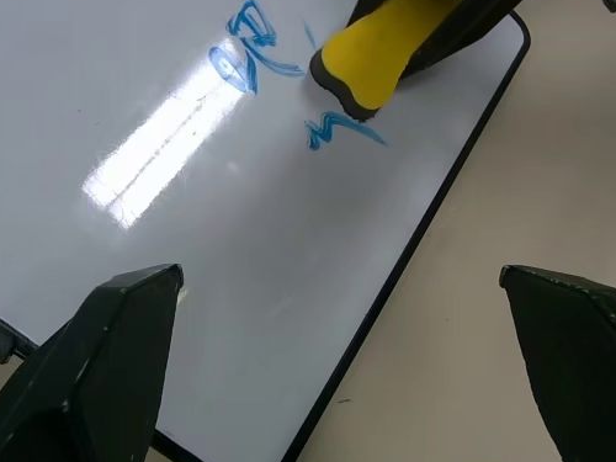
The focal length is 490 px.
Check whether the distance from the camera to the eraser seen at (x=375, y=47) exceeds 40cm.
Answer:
no
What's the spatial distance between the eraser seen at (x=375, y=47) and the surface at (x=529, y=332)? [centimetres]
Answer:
about 13.8cm
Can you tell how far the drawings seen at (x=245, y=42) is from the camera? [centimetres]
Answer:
about 19.7cm
